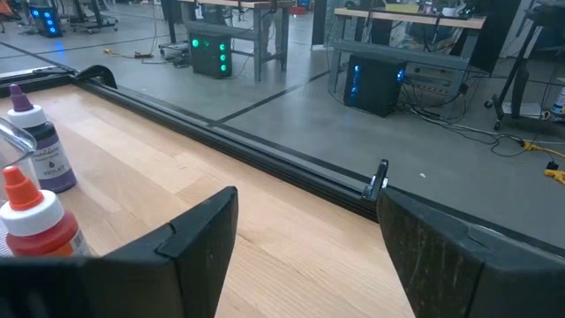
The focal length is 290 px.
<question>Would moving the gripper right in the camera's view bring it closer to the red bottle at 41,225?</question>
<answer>no</answer>
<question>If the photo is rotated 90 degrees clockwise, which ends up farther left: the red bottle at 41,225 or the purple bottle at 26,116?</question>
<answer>the red bottle</answer>
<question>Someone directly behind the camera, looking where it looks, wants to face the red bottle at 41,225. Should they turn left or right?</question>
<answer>left</answer>
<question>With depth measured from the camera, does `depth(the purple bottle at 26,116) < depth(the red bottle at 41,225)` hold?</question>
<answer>no</answer>
